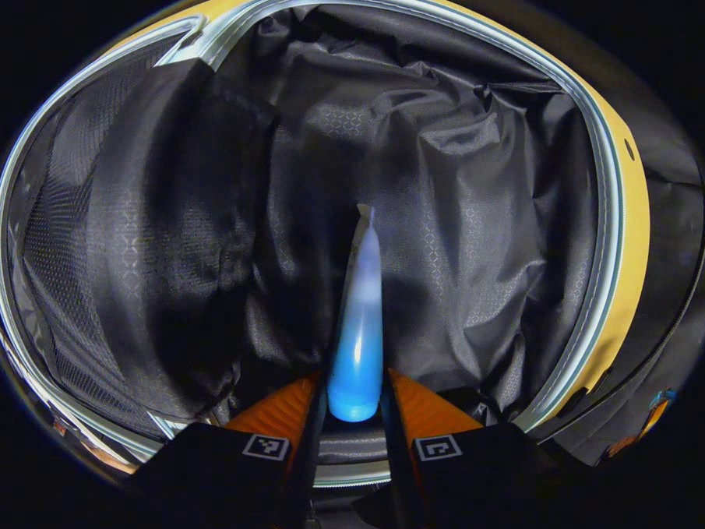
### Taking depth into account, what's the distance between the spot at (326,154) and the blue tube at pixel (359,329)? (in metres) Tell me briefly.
Around 0.112 metres, point to point.

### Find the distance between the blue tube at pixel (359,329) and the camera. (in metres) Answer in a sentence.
It's 0.113 metres away.

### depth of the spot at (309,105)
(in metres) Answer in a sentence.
It's 0.124 metres away.

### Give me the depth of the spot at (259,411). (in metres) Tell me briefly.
0.086 metres or so.

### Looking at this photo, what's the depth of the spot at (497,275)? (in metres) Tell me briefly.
About 0.150 metres.

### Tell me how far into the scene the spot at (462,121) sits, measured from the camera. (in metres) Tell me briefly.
0.137 metres, roughly.

